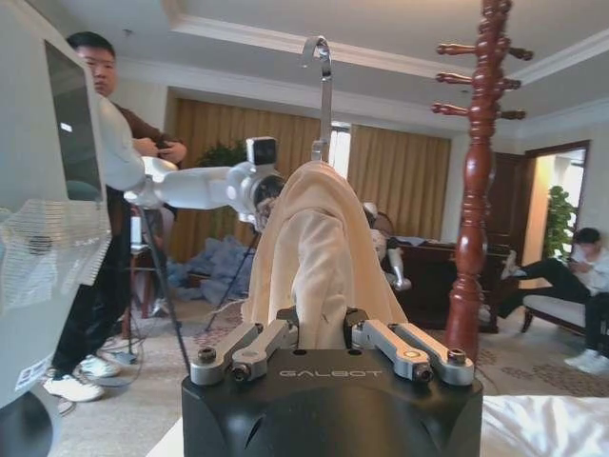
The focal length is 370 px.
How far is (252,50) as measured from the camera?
12.024ft

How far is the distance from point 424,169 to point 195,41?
363.4cm

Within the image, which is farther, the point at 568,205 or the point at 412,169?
the point at 412,169

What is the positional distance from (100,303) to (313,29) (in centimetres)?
296.1

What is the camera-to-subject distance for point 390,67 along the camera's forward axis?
12.393 feet

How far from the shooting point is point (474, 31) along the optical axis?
3.136m

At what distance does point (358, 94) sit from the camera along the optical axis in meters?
4.668

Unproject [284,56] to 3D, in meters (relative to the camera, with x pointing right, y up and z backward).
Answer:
(-0.163, 1.746, -3.716)

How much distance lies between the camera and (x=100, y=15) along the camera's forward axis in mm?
3247

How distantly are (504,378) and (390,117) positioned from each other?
3351 mm

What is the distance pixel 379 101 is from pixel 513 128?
194.2cm

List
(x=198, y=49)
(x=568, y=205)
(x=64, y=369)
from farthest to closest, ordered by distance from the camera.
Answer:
(x=568, y=205)
(x=198, y=49)
(x=64, y=369)

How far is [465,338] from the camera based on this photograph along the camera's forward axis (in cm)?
105.7

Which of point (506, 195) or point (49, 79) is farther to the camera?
point (506, 195)

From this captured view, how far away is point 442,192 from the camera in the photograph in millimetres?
5644

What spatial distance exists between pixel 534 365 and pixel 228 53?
3.974 m

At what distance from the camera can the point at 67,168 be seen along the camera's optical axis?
1.109 ft

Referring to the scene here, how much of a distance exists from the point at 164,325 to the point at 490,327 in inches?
121.71

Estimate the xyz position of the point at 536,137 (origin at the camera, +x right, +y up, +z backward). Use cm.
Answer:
(309.0, 122.2, -483.6)

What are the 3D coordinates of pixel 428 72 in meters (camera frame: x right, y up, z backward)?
(1.333, 1.643, -3.847)

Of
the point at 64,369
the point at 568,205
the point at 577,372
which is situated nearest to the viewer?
the point at 64,369

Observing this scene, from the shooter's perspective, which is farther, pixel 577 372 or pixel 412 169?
pixel 412 169

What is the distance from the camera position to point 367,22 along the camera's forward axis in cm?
320.5
